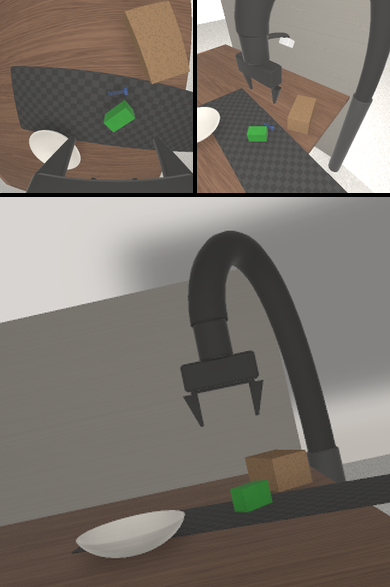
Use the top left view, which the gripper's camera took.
How far forward of the tool tip is the bolt, along the tool axis? (Unit: centimetres) Answer in JSON.
=> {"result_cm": 15.4}
How far forward of the tool tip is the block @ (119, 116), along the tool axis? (Unit: centimetres) Answer in JSON.
=> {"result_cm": 12.2}
How far forward of the tool tip is the bowl, along the tool axis? (Unit: centimetres) Answer in JSON.
=> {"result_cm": 16.4}
How far forward of the tool tip is the box @ (157, 41), along the tool axis? (Unit: centimetres) Answer in JSON.
=> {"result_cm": 9.6}
